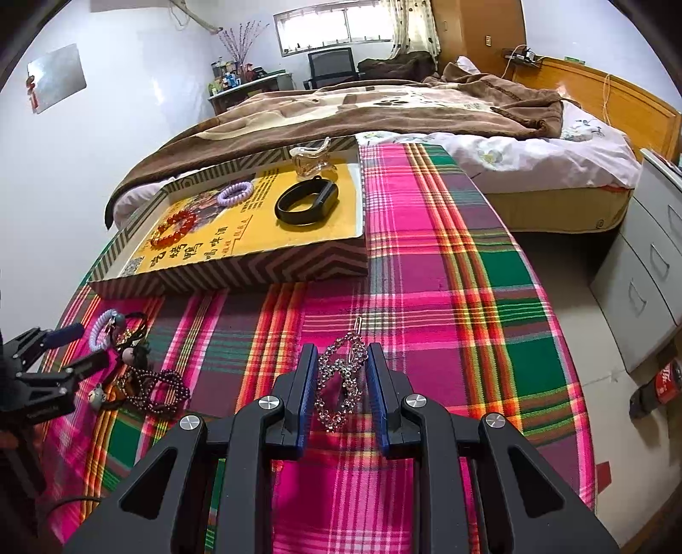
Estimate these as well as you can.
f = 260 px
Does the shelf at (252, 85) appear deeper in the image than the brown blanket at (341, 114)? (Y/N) Y
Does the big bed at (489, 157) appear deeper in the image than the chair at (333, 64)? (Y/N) N
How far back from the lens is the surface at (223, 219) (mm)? about 273 millimetres
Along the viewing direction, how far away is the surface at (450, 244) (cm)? about 19.4 centimetres
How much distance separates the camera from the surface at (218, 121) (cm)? about 87.4 centimetres
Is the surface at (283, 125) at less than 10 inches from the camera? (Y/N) N
